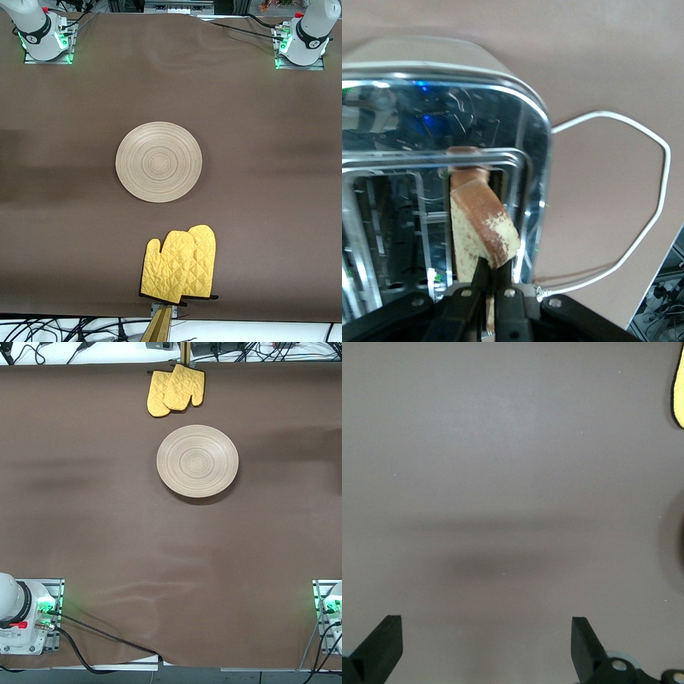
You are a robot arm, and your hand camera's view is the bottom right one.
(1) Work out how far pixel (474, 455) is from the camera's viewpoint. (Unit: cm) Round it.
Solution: 55 centimetres
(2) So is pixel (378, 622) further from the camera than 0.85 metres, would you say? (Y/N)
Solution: N
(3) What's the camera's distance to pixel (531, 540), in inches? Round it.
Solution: 23 inches
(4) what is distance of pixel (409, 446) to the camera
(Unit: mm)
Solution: 541 millimetres
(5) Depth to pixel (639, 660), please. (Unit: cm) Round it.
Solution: 66 centimetres
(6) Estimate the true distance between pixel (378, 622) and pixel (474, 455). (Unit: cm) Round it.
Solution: 41 centimetres
